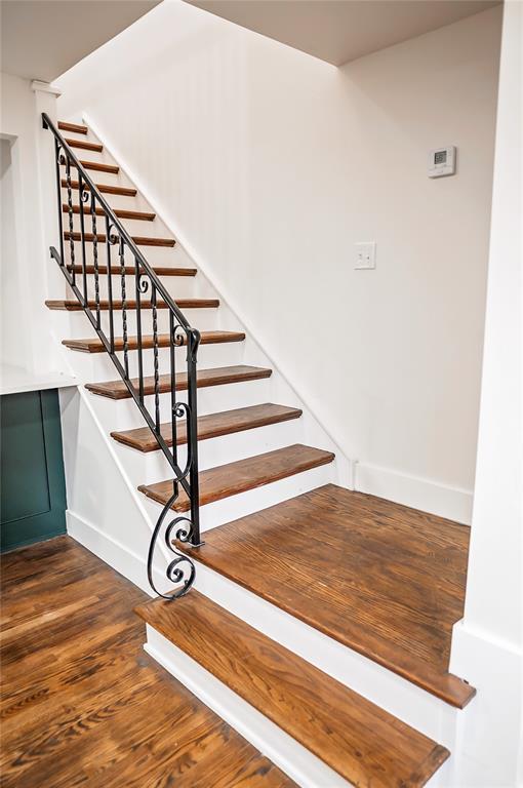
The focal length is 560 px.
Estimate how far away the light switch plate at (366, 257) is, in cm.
256.2
